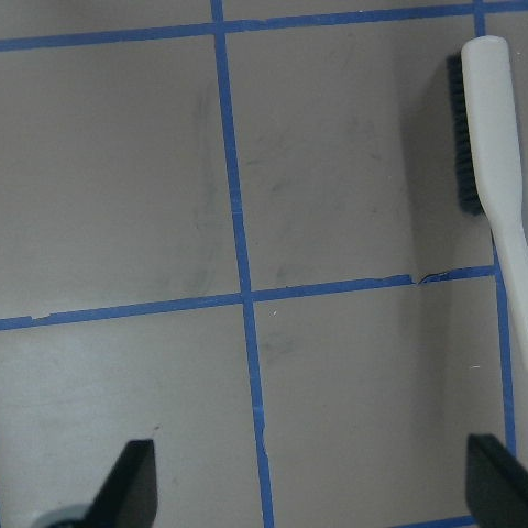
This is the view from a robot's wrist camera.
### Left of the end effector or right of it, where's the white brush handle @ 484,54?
Right.

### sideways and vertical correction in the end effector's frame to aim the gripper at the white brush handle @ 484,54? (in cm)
It's 16.5 cm to the right and 20.7 cm up in the gripper's frame.

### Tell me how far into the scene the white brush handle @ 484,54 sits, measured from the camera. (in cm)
Roughly 42.1 cm from the viewpoint.

